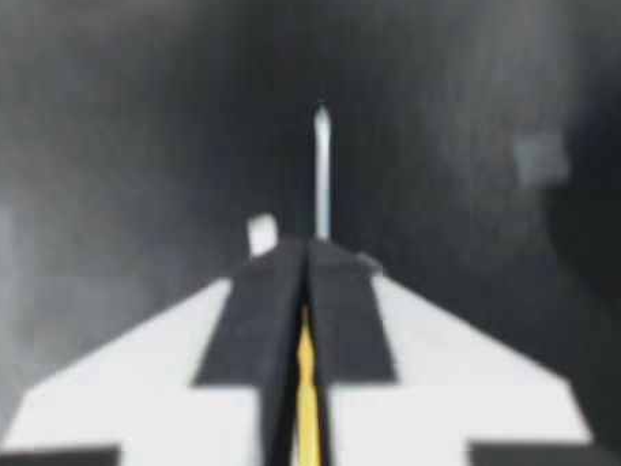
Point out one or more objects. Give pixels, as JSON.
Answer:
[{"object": "screwdriver", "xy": [322, 166]}]

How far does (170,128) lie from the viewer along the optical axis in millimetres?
353

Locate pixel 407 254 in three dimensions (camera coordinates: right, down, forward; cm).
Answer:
(3.7, 0.8, 32.9)

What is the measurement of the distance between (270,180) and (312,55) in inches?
2.27

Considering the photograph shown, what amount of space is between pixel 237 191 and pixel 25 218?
8.5 cm

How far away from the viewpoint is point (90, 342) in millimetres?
323

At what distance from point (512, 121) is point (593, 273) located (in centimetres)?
6.8

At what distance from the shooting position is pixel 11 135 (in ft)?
1.167

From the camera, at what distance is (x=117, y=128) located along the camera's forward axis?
1.163ft

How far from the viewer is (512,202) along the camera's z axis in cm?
33.5

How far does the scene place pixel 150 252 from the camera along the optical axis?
33.5 cm

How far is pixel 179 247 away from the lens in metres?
0.335

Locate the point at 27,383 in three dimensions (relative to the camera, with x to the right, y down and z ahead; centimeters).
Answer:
(-10.5, 5.6, 31.9)

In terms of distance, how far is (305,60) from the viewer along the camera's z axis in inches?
14.15

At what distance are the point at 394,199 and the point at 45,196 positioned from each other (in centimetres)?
13.8
